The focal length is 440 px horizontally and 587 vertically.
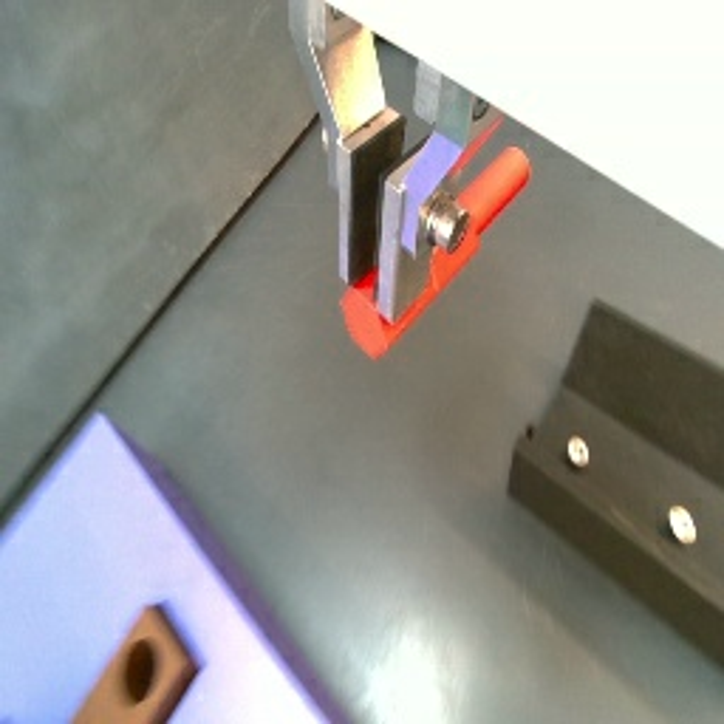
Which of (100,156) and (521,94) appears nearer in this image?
(521,94)

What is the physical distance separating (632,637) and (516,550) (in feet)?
0.187

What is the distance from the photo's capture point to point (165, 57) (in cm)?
35.0

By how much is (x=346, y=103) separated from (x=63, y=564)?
222mm

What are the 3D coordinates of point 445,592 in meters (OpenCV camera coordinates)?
(0.048, 0.089, 0.231)

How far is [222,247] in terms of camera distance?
37.4cm

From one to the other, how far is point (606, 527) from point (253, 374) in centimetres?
22.4

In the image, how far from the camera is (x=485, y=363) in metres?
0.277

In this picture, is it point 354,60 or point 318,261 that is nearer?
point 354,60

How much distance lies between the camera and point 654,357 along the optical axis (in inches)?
8.69

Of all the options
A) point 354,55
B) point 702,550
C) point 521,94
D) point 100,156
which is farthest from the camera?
point 100,156

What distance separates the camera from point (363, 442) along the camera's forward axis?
27.5 centimetres

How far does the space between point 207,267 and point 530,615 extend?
0.300m

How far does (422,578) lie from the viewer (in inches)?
9.29

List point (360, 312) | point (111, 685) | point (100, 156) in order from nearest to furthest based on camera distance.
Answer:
point (360, 312)
point (111, 685)
point (100, 156)

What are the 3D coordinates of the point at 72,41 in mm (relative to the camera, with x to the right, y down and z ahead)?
(-207, -179, 323)

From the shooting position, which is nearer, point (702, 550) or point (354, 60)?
point (354, 60)

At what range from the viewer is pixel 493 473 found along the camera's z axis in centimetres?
24.9

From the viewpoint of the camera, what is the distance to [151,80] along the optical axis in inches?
13.60

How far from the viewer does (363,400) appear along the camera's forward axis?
0.939 feet

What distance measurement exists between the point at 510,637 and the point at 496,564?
2.7cm

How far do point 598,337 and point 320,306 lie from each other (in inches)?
7.07

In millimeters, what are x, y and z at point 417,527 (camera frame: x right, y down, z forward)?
(36, 68, 247)
